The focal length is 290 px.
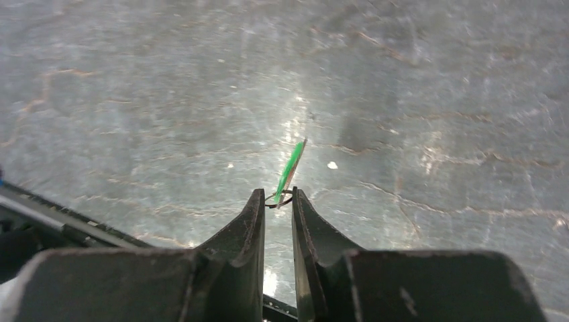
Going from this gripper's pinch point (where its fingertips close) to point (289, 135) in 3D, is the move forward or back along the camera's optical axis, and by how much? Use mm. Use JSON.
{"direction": "forward", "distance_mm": 102}

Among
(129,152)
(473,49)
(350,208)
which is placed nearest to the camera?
(473,49)

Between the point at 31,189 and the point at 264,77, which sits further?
the point at 31,189

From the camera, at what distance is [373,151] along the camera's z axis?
8.99 inches

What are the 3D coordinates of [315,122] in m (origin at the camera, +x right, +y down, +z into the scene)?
(0.027, -0.032, 0.240)

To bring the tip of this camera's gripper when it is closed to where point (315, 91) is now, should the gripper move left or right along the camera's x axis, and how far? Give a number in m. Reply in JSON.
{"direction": "right", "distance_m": 0.028}

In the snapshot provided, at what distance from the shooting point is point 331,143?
0.239 metres

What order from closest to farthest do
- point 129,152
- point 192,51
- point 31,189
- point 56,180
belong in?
point 192,51 → point 129,152 → point 56,180 → point 31,189

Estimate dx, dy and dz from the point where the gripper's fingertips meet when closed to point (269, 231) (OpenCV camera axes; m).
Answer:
(-0.011, 0.050, 0.128)

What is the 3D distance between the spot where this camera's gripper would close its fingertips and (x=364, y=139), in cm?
10.9

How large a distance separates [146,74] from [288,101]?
156 millimetres

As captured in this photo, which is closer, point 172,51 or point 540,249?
point 540,249

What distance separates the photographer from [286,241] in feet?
0.894

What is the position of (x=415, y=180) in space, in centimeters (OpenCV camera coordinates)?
(10.1, 1.4, 22.1)

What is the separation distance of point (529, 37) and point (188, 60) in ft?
0.858

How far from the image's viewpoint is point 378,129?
0.224m

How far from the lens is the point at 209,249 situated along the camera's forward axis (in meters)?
0.076

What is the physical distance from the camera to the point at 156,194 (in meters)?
0.321

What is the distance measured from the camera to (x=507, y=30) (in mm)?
184

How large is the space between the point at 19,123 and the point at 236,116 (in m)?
0.334

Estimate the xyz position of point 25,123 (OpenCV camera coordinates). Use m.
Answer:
(-0.343, -0.051, 0.381)

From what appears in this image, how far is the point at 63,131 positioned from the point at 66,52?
0.313 feet

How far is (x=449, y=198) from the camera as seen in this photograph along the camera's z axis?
21.5 cm

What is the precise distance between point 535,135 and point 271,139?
19.0 cm

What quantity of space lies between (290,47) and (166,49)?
0.128 metres

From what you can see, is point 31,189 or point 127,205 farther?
point 31,189

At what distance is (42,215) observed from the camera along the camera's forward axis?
1.321ft
